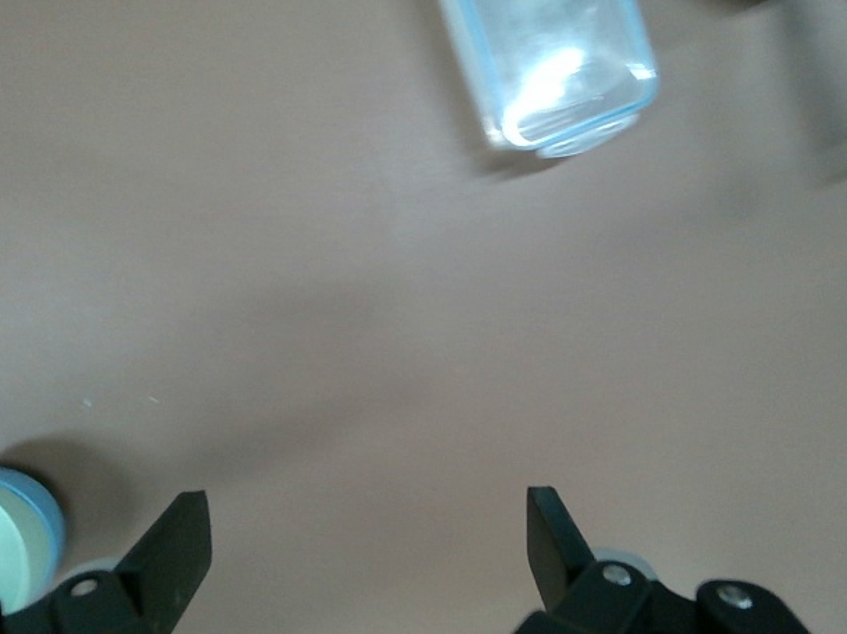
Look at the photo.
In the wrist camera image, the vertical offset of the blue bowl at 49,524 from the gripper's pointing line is 16.4 centimetres down.
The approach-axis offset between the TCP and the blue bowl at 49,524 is 27.9 centimetres.
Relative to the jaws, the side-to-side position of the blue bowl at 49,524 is 29.2 centimetres left.
